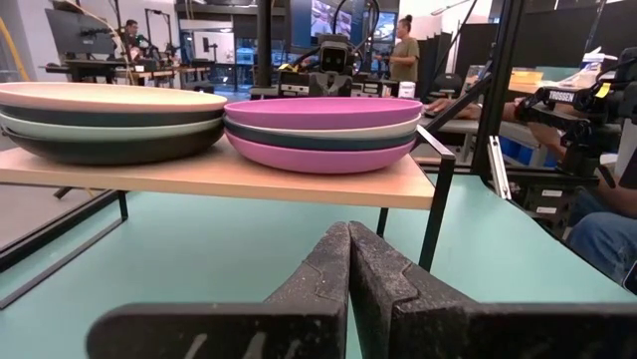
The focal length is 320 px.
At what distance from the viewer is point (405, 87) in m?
3.247

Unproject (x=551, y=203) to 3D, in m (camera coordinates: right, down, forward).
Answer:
(0.533, 0.050, 0.738)

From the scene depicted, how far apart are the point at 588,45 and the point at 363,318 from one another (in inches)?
149.48

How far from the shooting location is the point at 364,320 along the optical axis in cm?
8.4

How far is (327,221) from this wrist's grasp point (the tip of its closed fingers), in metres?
0.407

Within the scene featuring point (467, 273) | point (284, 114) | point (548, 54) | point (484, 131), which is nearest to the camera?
point (284, 114)

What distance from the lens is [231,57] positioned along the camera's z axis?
4263 millimetres

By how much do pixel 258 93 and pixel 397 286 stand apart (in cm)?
107.8

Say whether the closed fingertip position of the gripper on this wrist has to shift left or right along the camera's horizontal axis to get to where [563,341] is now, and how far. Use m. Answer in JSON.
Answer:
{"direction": "right", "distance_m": 0.017}

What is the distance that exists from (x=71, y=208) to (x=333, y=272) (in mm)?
560

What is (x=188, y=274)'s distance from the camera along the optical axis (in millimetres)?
375

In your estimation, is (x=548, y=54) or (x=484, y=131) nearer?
(x=484, y=131)

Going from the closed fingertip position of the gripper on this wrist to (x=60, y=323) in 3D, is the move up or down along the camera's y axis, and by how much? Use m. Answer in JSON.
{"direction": "down", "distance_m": 0.114}

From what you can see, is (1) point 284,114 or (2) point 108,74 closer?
(1) point 284,114

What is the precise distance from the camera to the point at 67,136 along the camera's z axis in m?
0.233

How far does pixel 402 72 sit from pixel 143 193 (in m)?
3.390

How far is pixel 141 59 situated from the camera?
11.492 ft

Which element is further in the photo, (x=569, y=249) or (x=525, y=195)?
(x=525, y=195)

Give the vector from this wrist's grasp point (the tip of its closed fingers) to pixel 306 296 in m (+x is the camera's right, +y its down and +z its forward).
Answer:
(-0.013, 0.002, -0.049)

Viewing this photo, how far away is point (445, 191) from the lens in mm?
238

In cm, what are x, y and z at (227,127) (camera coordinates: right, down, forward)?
(-8.4, -4.9, 28.7)

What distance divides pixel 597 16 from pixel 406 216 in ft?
11.107

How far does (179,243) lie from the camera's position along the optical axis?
1.435ft

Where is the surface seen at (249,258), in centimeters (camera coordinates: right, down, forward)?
(-9.2, 9.8, 41.2)

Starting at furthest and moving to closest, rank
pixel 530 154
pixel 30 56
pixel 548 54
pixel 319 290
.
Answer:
pixel 30 56, pixel 548 54, pixel 530 154, pixel 319 290

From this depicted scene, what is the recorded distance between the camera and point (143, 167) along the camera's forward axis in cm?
27.3

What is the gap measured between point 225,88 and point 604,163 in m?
4.300
